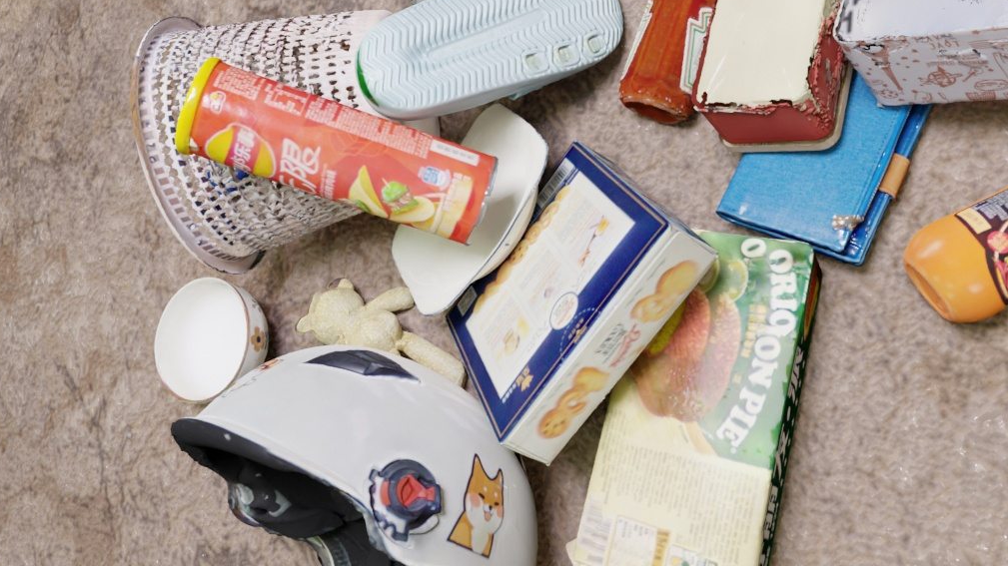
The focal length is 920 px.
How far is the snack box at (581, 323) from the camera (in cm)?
65.2
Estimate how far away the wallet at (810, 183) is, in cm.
63.8
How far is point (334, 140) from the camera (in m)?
0.612
